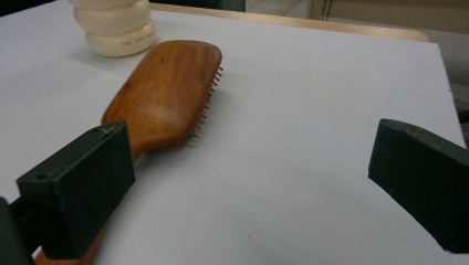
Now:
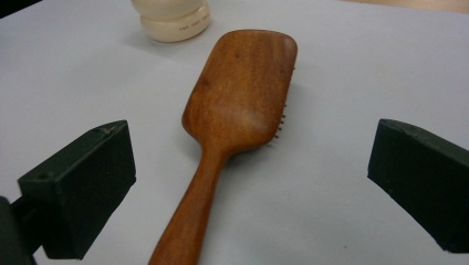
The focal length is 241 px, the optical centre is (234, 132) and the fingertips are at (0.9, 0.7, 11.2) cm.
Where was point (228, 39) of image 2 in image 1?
[157, 48]
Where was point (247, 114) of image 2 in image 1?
[161, 111]
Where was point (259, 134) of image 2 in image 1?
[171, 129]
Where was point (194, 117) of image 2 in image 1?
[111, 116]
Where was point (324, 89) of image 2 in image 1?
[251, 96]
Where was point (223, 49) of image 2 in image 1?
[151, 56]
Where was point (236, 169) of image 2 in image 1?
[152, 168]
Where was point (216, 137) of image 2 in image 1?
[129, 133]
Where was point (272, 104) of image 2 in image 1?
[188, 102]
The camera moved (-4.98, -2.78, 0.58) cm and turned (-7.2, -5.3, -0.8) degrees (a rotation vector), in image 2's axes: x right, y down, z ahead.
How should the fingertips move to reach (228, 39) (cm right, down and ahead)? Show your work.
In image 1: (157, 48)
Lens distortion: small
With the camera's turn undone = (157, 48) rotated by (7.2, 5.3, 0.8) degrees = (179, 14)
Disparity in x = 179 − 228 = -49 px
Pixels from centre = 179 − 234 = -55 px
Depth = (focal length × move right − pixels from centre × move ahead) ÷ disparity = (241 × (-4.98) − (-55) × 0.58) ÷ (-49) = (-1200.18 − (-31.9)) ÷ (-49) = -1168.28 ÷ (-49) = 23.8 cm
Right of the camera = (x − centre x) × depth ÷ focal length = (228 − 234) × 23.8 ÷ 241 = -0.6 cm
Down from the camera = (y − centre y) × depth ÷ focal length = (39 − 132) × 23.8 ÷ 241 = -9.2 cm
From the fingertips = (right, down, depth) − fingertips = (-0.6, -9.2, 23.8) − (0.9, 0.7, 11.2) = (-1.5, -9.9, 12.6) cm
Between the fingers? no
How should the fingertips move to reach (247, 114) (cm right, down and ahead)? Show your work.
In image 1: (161, 111)
Lens distortion: small
With the camera's turn undone = (161, 111) rotated by (7.2, 5.3, 0.8) degrees = (184, 80)
Disparity in x = 184 − 247 = -63 px
Pixels from centre = 184 − 234 = -50 px
Depth = (focal length × move right − pixels from centre × move ahead) ÷ disparity = (241 × (-4.98) − (-50) × 0.58) ÷ (-63) = (-1200.18 − (-29)) ÷ (-63) = -1171.18 ÷ (-63) = 18.6 cm
Right of the camera = (x − centre x) × depth ÷ focal length = (247 − 234) × 18.6 ÷ 241 = 1.0 cm
Down from the camera = (y − centre y) × depth ÷ focal length = (114 − 132) × 18.6 ÷ 241 = -1.4 cm
From the fingertips = (right, down, depth) − fingertips = (1.0, -1.4, 18.6) − (0.9, 0.7, 11.2) = (0.1, -2.1, 7.4) cm
Between the fingers? no
